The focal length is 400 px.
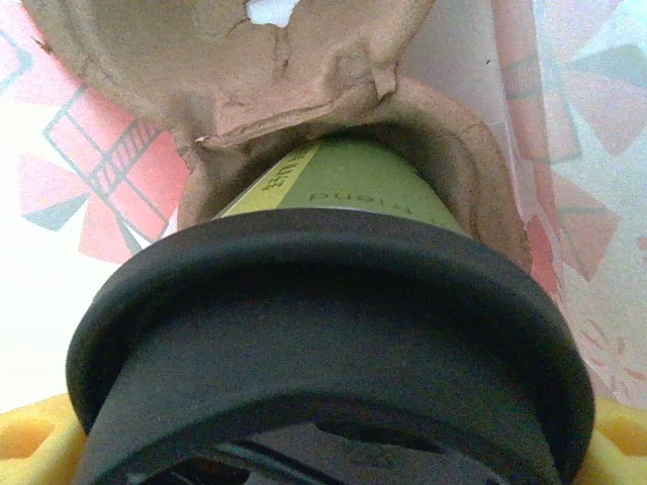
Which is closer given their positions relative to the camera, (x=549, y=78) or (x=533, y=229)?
(x=549, y=78)

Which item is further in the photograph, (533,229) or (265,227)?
(533,229)

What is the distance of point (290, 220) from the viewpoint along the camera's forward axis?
0.192 ft

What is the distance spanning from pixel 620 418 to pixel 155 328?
0.265 ft

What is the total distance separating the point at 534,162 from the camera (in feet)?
0.463

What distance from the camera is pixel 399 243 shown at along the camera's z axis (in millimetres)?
56

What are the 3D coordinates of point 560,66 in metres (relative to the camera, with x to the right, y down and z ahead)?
(0.075, -0.057, 0.125)

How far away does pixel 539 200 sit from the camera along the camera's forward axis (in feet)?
0.487

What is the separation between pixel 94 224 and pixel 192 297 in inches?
6.10

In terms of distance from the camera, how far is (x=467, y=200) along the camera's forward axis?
142 mm

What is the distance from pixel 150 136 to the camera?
0.160 metres

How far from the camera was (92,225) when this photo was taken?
0.189 meters

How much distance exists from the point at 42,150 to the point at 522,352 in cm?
19.7

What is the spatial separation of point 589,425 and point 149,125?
6.52 inches

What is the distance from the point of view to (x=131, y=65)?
142mm

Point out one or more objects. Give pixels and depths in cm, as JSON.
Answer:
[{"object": "takeout coffee", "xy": [344, 192], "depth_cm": 8.0}, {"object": "brown cardboard carrier", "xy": [233, 72], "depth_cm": 14.2}, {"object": "round black lid", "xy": [324, 324], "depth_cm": 5.4}]

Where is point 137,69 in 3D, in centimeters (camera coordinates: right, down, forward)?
(-6.7, -6.5, 14.3)

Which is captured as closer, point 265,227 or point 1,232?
point 265,227
